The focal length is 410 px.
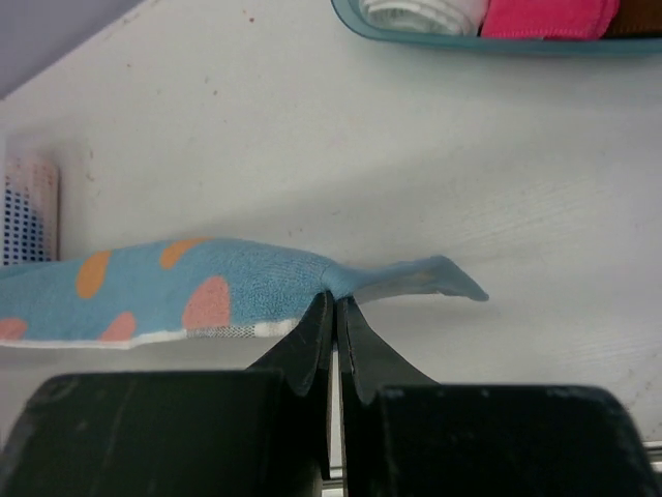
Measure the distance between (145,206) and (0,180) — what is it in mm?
195

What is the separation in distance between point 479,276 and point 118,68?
626mm

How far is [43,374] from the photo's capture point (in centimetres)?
66.2

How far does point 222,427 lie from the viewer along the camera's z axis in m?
0.031

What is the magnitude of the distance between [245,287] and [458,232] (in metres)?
0.290

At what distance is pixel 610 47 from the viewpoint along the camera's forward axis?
309 mm

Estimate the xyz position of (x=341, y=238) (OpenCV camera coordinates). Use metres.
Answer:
(0.003, -0.018, 0.460)

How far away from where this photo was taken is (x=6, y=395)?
2.289 ft

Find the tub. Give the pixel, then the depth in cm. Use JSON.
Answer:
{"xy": [465, 39], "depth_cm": 35.7}

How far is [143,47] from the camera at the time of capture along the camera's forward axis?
615 millimetres

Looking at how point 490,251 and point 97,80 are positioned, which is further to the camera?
point 97,80

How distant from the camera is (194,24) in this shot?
0.576m

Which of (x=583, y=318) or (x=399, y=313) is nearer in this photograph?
(x=583, y=318)

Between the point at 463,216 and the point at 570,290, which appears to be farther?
the point at 463,216

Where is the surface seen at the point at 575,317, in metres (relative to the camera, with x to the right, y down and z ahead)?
(0.212, 0.056, 0.362)

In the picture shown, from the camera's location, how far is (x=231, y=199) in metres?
0.527

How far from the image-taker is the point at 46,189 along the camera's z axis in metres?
0.643

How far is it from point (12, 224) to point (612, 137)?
0.748 metres
